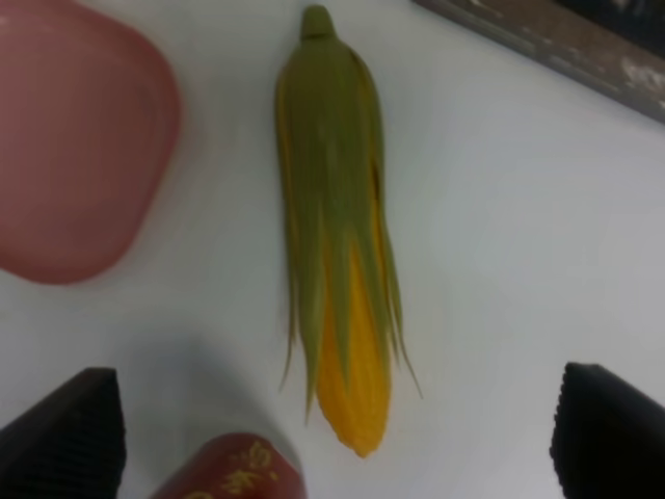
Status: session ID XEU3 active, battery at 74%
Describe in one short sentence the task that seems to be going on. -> The gripper seems to be moving in to pick up the corn.
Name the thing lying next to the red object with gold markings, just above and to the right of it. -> the ear of corn
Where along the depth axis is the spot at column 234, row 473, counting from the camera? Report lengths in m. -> 0.27 metres.
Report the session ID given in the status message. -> XEU3
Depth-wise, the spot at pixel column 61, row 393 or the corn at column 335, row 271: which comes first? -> The spot at pixel column 61, row 393.
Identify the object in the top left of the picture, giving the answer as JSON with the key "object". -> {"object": "pink plate"}
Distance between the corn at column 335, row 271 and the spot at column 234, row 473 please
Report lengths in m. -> 0.10 metres.
